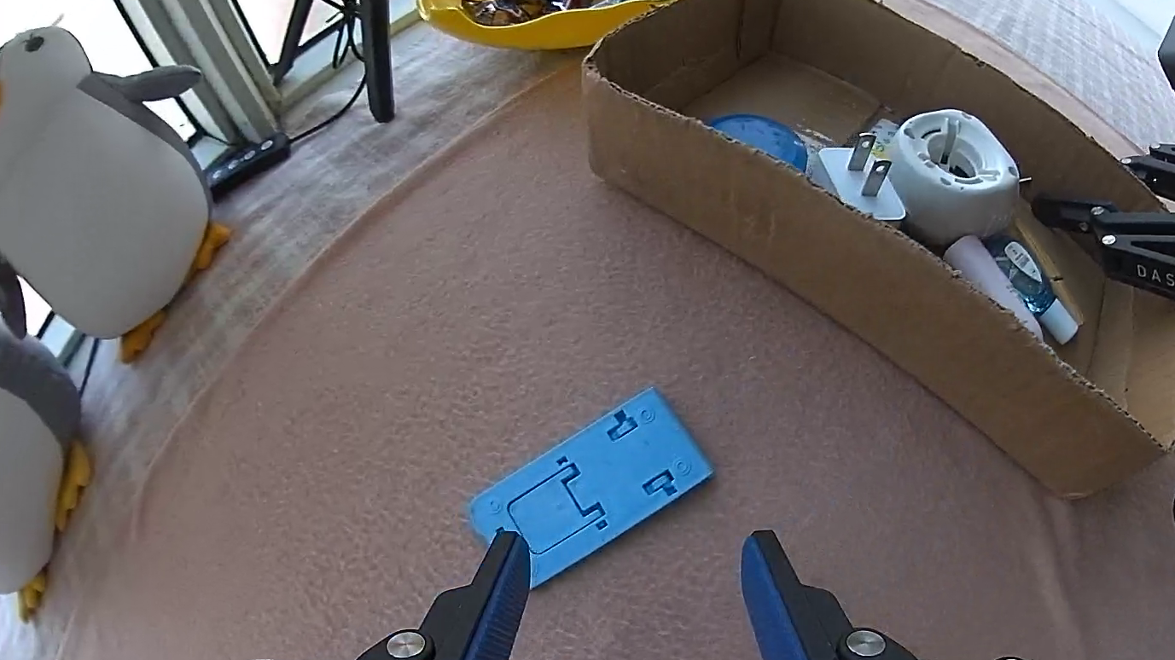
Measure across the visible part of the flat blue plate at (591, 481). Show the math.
Actual size: about 3.6 cm
Edges: (559, 444), (617, 537)
Size in pixels = sqrt((617 - 559)^2 + (537 - 444)^2) = 110 px
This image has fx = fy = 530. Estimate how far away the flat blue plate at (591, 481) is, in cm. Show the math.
Depth = focal length * actual size / size in pixels = 530 * 3.6 / 110 = 17.3 cm
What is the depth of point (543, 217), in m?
0.217
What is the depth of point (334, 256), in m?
0.216
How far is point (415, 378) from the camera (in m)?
0.190
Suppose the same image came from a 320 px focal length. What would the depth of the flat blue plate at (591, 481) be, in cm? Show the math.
Depth = focal length * actual size / size in pixels = 320 * 3.6 / 110 = 10.5 cm
